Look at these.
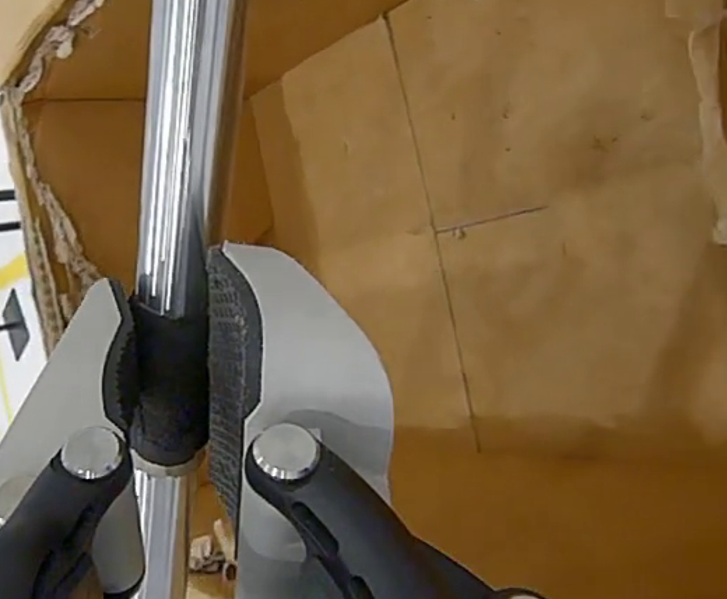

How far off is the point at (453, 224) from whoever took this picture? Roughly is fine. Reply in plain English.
The point at (453, 224) lies at roughly 332 millimeters from the camera.

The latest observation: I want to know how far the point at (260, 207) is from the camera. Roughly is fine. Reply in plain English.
The distance between the lens and the point at (260, 207) is 413 millimeters.

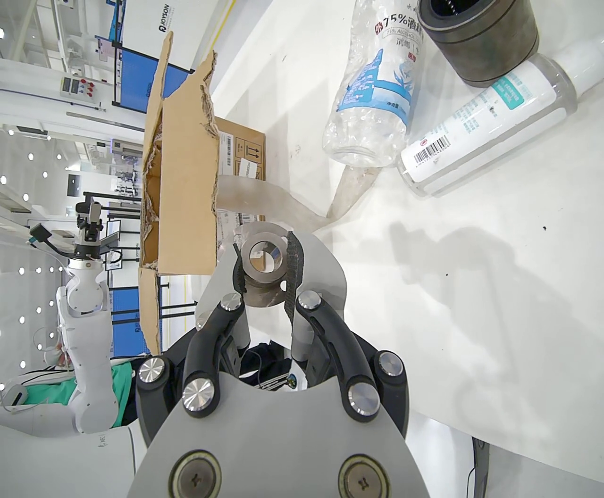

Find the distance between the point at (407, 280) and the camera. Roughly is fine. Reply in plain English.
In camera coordinates, the point at (407, 280) has a depth of 196 millimeters.

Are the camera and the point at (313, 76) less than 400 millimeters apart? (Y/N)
Y

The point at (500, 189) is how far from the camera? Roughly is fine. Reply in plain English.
The camera is separated from the point at (500, 189) by 144 millimeters.

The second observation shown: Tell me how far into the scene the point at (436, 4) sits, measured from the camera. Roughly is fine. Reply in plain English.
The image puts the point at (436, 4) at a depth of 118 millimeters.

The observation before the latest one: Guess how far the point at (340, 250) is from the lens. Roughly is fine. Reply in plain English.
The z-distance from the camera to the point at (340, 250) is 386 millimeters.

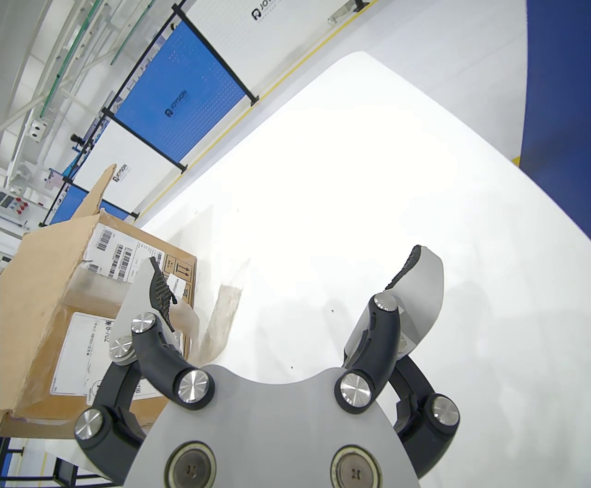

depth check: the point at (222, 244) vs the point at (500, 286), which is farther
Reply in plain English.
Of the point at (222, 244) and the point at (500, 286), the one sitting further away is the point at (222, 244).

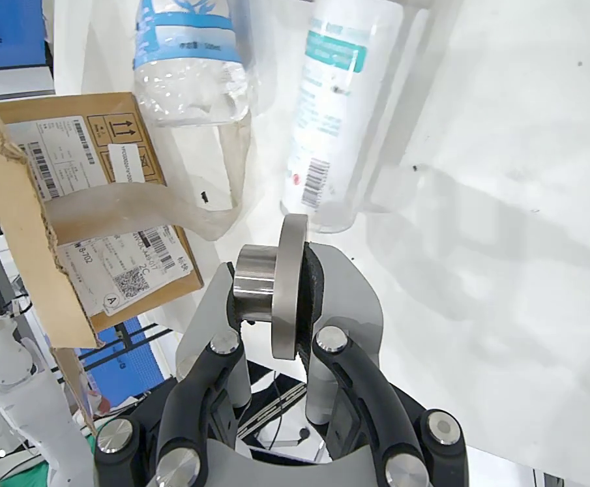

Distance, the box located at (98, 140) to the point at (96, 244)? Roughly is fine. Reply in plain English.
The actual distance between the box located at (98, 140) and the point at (96, 244) is close to 115 millimeters.

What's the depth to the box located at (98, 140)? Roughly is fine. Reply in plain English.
The box located at (98, 140) is at a depth of 348 millimeters.

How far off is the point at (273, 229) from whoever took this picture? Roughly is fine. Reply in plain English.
The distance between the lens and the point at (273, 229) is 233 millimeters.

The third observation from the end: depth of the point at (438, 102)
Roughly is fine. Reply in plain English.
The z-distance from the camera to the point at (438, 102) is 175 millimeters.

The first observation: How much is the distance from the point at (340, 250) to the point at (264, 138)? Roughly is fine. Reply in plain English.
In the real scene, the point at (340, 250) and the point at (264, 138) are separated by 89 millimeters, point to point.

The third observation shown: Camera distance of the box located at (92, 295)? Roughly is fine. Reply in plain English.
The box located at (92, 295) lies at roughly 236 millimeters from the camera.

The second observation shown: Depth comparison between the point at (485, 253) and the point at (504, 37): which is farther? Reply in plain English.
Between the point at (485, 253) and the point at (504, 37), the one lying at greater depth is the point at (485, 253).

